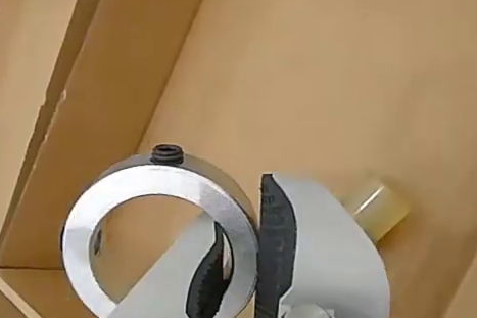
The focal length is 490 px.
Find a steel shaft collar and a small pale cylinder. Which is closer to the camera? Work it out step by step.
Steel shaft collar: at (82, 242), depth ≈ 13.0 cm
Small pale cylinder: at (377, 206), depth ≈ 22.1 cm
Depths: 13.0 < 22.1
Closer: steel shaft collar
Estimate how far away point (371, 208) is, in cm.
22.2
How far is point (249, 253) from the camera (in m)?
0.125
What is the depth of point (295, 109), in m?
0.259
